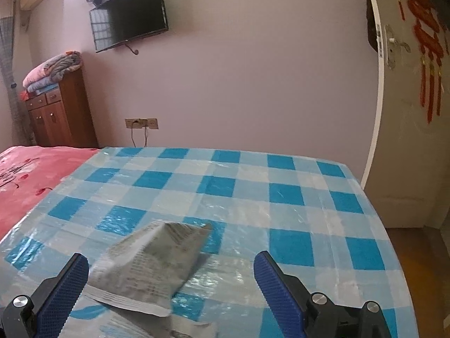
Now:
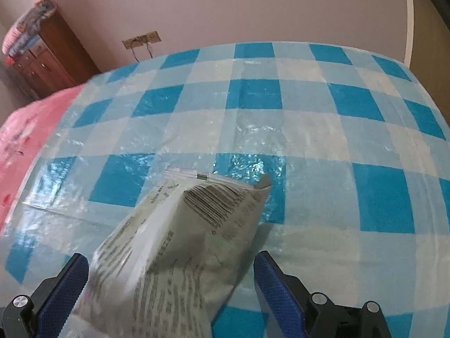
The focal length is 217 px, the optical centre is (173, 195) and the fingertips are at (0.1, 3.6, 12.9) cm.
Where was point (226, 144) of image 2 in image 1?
[191, 212]
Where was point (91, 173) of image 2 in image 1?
[98, 212]
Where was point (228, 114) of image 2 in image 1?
[197, 196]
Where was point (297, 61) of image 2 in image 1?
[253, 167]
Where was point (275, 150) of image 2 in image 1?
[220, 218]
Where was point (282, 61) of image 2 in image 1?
[243, 167]
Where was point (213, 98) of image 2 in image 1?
[190, 185]
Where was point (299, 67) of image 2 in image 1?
[253, 171]
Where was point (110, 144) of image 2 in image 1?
[115, 199]
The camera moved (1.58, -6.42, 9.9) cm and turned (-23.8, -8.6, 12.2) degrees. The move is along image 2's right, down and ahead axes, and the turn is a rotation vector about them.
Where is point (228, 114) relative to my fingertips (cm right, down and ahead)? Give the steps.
Match in image 1: (197, 196)
Lens distortion: too large to triangulate
Depth by eye ≈ 19.1 cm
Right of the camera ≈ 5.2 cm
Down from the camera ≈ -7.8 cm
From the fingertips = (right, down, depth) - fingertips = (5.2, -7.8, 19.1) - (0.1, 3.6, 12.9) = (5.1, -11.4, 6.2) cm
Between the fingers? no
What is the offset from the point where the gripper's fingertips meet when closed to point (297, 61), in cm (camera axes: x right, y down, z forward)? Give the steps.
Match in image 1: (253, 167)
Lens distortion: too large to triangulate
Depth by eye ≈ 20.1 cm
Right of the camera ≈ 15.6 cm
Down from the camera ≈ -16.9 cm
From the fingertips = (right, down, depth) - fingertips = (15.6, -16.9, 20.1) - (0.1, 3.6, 12.9) = (15.5, -20.5, 7.2) cm
Between the fingers? no
